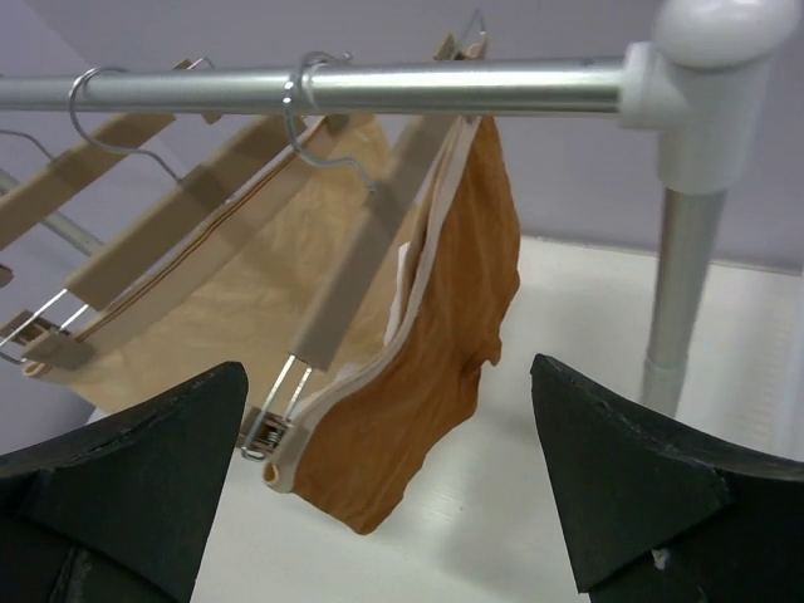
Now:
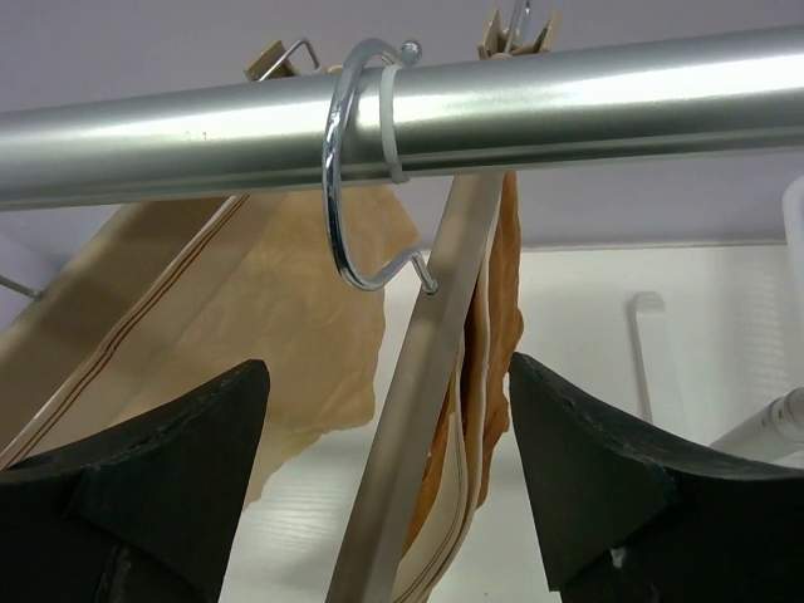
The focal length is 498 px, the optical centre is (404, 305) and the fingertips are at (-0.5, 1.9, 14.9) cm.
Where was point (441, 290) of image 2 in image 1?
[379, 193]
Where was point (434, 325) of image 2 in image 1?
[373, 212]
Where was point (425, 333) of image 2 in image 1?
[364, 215]
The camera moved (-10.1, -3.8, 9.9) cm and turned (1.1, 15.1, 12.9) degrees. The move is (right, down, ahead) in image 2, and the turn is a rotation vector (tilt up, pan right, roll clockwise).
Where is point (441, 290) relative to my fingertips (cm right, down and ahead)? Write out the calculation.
Match in image 1: (379, 193)
Lens distortion: small
Corrected for the turn = (379, 193) rotated by (-1.1, -15.1, -12.9) degrees = (219, 221)
Disparity in x = 219 − 441 = -222 px
Pixels from centre = 219 − 404 = -185 px
Depth = (focal length × move right − pixels from centre × move ahead) ÷ disparity = (498 × (-10.1) − (-185) × 9.9) ÷ (-222) = (-5029.8 − (-1831.5)) ÷ (-222) = -3198.3 ÷ (-222) = 14.4 cm
Right of the camera = (x − centre x) × depth ÷ focal length = (441 − 404) × 14.4 ÷ 498 = 1.1 cm
Down from the camera = (y − centre y) × depth ÷ focal length = (290 − 305) × 14.4 ÷ 498 = -0.4 cm
Offset = (right, down, depth) − fingertips = (1.1, -0.4, 14.4) − (-0.5, 1.9, 14.9) = (1.6, -2.3, -0.5) cm
Between the fingers? no
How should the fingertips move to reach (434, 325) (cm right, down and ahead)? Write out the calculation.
Match in image 1: (373, 212)
Lens distortion: small
Corrected for the turn = (373, 212) rotated by (-1.1, -15.1, -12.9) degrees = (217, 242)
Disparity in x = 217 − 434 = -217 px
Pixels from centre = 217 − 404 = -187 px
Depth = (focal length × move right − pixels from centre × move ahead) ÷ disparity = (498 × (-10.1) − (-187) × 9.9) ÷ (-217) = (-5029.8 − (-1851.3)) ÷ (-217) = -3178.5 ÷ (-217) = 14.6 cm
Right of the camera = (x − centre x) × depth ÷ focal length = (434 − 404) × 14.6 ÷ 498 = 0.9 cm
Down from the camera = (y − centre y) × depth ÷ focal length = (325 − 305) × 14.6 ÷ 498 = 0.6 cm
Offset = (right, down, depth) − fingertips = (0.9, 0.6, 14.6) − (-0.5, 1.9, 14.9) = (1.4, -1.3, -0.3) cm
Between the fingers? maybe
